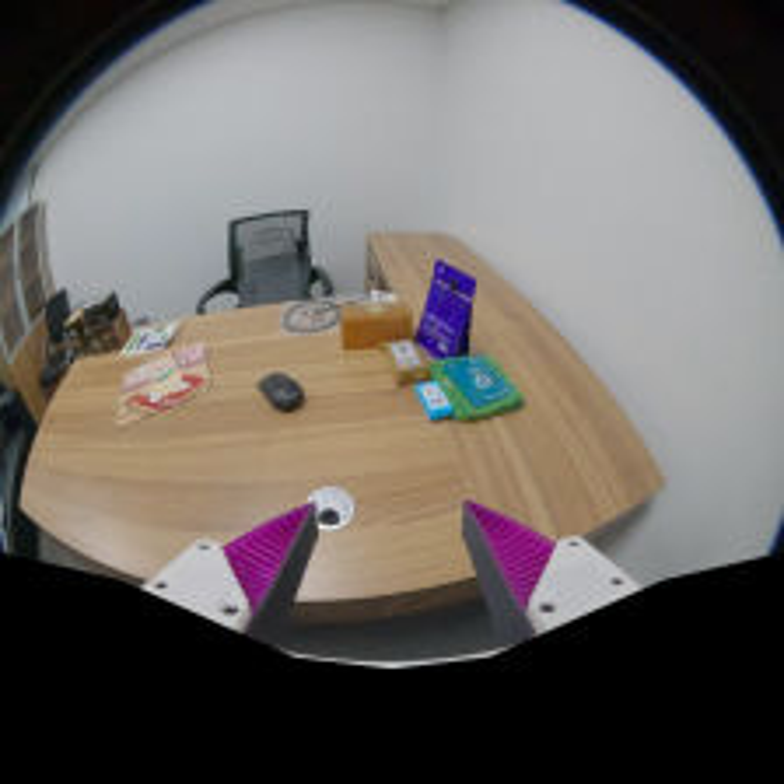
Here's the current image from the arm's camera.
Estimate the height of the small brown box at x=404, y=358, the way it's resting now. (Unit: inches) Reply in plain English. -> The small brown box at x=404, y=358 rises 1.3 inches from the work surface.
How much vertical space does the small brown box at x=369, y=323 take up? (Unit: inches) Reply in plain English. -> In this pose, the height of the small brown box at x=369, y=323 is 3.0 inches.
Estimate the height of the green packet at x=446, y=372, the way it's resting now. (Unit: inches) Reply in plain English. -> As it sits, the green packet at x=446, y=372 is 1.4 inches tall.
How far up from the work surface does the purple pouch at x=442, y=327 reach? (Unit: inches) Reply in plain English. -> The purple pouch at x=442, y=327 rises 6.9 inches from the work surface.
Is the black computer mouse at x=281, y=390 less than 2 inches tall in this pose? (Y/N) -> Y.
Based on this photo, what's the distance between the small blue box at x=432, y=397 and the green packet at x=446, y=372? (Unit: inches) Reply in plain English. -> Measured in 3D, the distance from the small blue box at x=432, y=397 to the green packet at x=446, y=372 is 2.8 inches.
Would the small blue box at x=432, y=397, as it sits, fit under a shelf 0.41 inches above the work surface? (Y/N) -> N.
